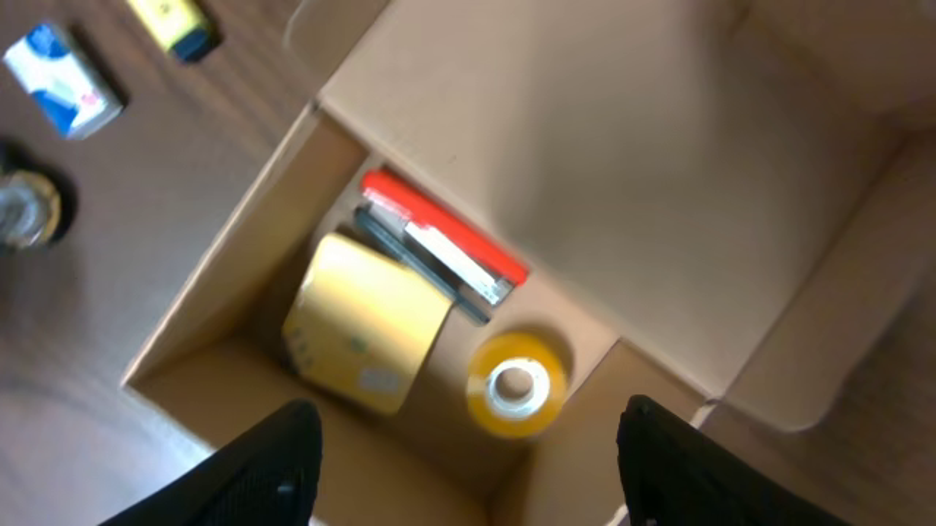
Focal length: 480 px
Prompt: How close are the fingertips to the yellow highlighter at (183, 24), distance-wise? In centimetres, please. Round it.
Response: 27

